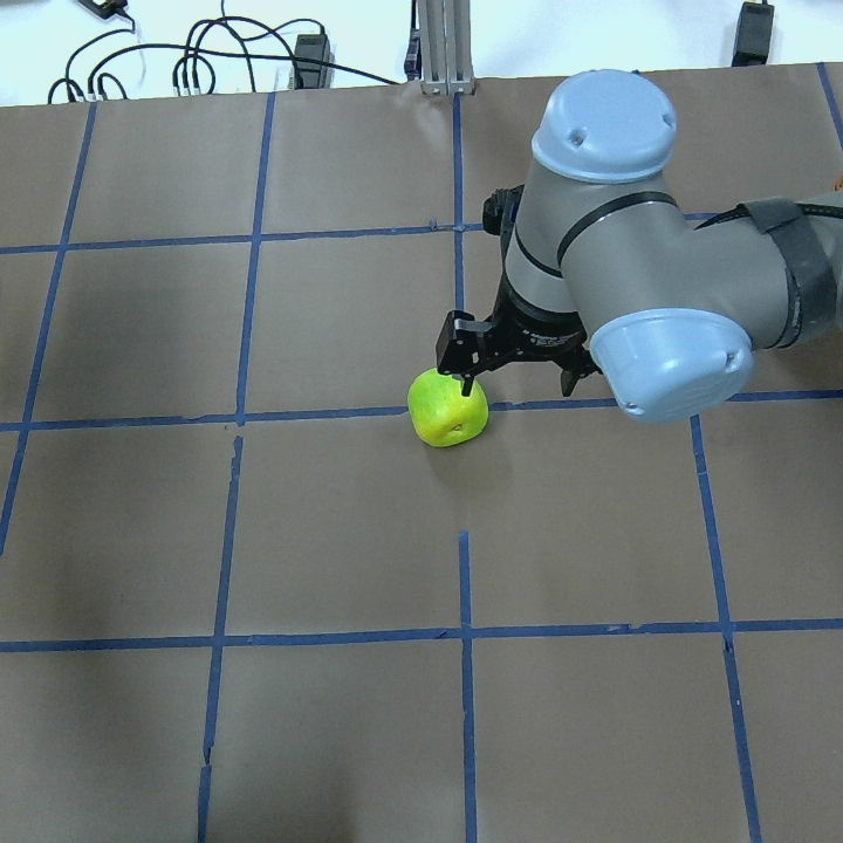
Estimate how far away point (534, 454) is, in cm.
86.0
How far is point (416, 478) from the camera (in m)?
0.857
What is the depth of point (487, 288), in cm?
94.7
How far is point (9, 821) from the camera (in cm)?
74.2
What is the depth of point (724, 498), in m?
0.830
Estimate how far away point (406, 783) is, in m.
0.735
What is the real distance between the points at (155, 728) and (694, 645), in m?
0.513
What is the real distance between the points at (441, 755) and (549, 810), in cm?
10.5
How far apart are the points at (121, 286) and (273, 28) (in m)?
0.519
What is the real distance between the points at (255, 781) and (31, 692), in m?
0.241
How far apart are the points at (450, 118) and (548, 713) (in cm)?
72.4
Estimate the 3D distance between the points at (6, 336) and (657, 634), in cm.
79.2
